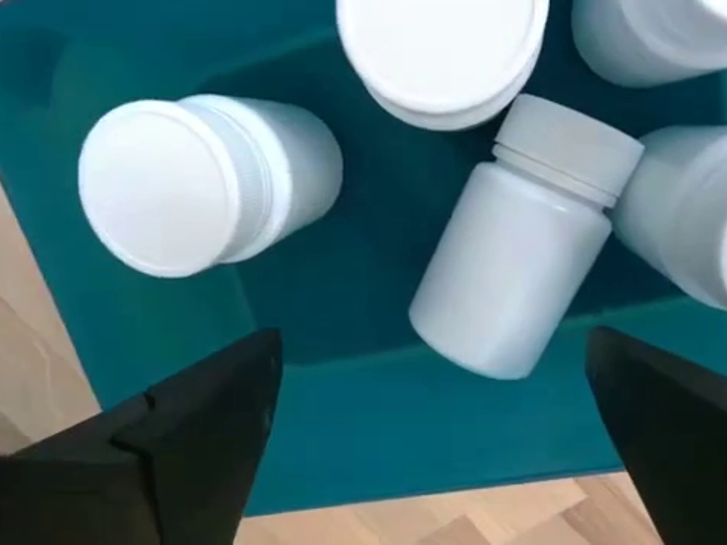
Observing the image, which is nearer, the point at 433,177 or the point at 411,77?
the point at 411,77

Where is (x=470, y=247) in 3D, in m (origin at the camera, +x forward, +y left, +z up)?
(0.126, -0.028, 0.007)

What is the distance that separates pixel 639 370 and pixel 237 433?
0.232ft

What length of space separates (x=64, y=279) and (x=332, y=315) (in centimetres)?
8.5

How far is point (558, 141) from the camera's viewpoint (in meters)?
0.115

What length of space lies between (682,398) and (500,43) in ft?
0.212

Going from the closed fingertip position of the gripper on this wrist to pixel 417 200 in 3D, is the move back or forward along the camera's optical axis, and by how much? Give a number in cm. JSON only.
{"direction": "forward", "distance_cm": 5.3}

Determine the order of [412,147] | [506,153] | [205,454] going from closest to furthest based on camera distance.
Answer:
[205,454], [506,153], [412,147]

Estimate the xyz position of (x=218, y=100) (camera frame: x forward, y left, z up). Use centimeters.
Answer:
(11.2, 3.2, 3.8)

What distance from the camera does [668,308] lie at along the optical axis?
151mm

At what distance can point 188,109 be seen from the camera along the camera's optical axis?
97 mm

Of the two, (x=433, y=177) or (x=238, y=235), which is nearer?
(x=238, y=235)

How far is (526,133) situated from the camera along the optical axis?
118 mm

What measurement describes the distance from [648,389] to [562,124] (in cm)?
6.5

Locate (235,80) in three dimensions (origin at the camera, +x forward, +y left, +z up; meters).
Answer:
(0.164, 0.042, 0.063)

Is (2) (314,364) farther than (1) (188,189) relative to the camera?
Yes

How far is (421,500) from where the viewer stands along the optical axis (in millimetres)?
195

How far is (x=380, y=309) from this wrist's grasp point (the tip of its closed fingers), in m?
0.068

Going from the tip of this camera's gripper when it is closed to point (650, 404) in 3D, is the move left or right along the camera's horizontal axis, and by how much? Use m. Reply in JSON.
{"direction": "right", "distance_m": 0.031}

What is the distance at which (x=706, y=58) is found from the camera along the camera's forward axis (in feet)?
0.290

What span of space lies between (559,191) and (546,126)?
16 millimetres

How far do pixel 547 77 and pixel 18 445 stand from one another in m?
0.263

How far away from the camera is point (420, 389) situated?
17.9 centimetres

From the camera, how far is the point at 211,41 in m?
0.160

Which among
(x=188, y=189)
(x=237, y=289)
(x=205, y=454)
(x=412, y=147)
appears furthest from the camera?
(x=237, y=289)

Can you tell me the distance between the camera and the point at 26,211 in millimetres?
117

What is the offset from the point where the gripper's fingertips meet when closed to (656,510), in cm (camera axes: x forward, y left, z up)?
(-2.7, -3.2, -2.4)
